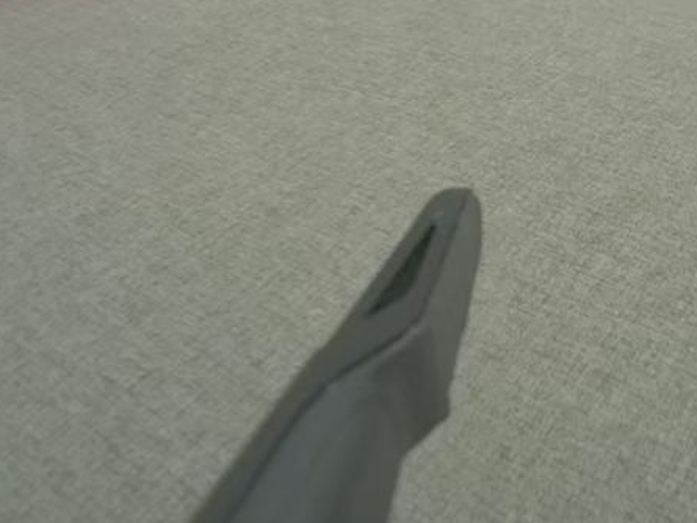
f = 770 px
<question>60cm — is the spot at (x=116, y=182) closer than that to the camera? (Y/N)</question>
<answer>Y.</answer>
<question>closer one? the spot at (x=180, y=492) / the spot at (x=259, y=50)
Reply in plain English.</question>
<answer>The spot at (x=180, y=492) sits closer.</answer>
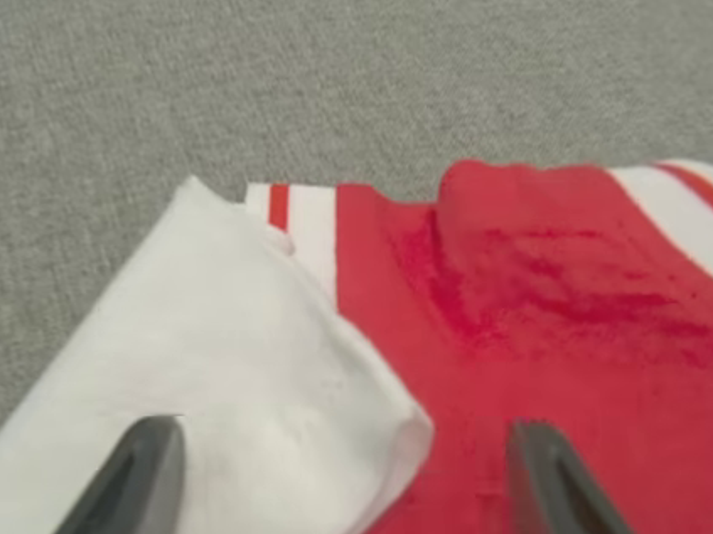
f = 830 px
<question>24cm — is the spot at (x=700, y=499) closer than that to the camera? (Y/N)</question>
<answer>Y.</answer>
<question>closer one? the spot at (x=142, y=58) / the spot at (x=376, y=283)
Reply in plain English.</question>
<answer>The spot at (x=376, y=283) sits closer.</answer>
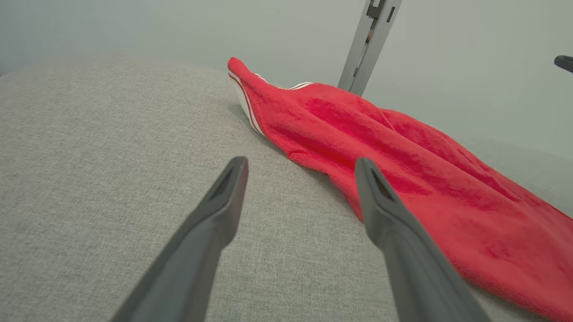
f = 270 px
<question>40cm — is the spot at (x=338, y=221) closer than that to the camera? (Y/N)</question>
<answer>Y.</answer>
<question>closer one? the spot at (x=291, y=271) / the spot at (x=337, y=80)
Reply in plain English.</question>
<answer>The spot at (x=291, y=271) sits closer.</answer>
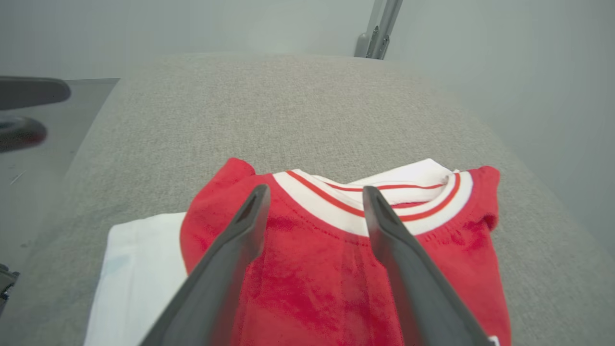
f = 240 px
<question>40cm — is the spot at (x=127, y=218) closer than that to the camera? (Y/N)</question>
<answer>Y.</answer>
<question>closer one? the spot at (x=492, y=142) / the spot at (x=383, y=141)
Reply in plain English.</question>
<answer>The spot at (x=383, y=141) sits closer.</answer>
